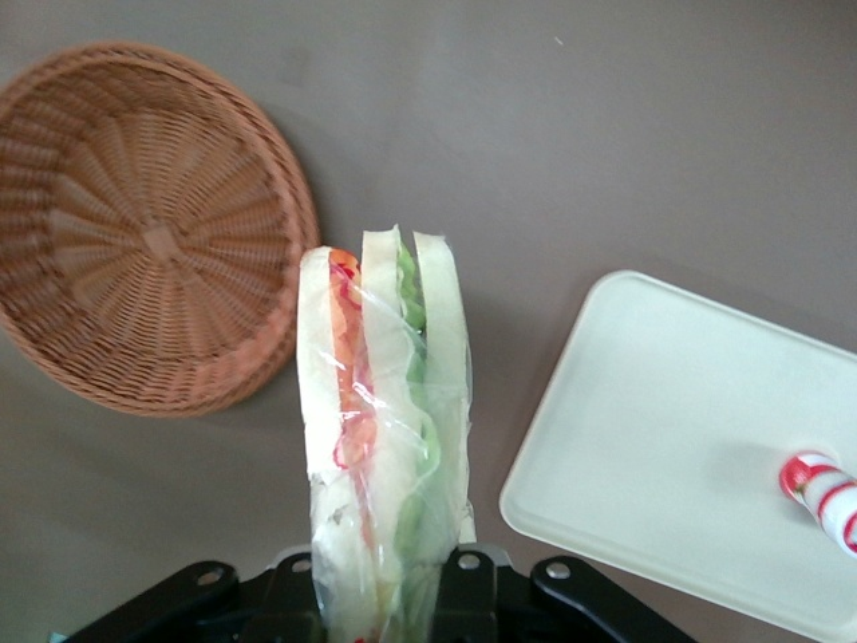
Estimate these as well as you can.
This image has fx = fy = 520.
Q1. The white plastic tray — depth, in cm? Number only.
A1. 47.5

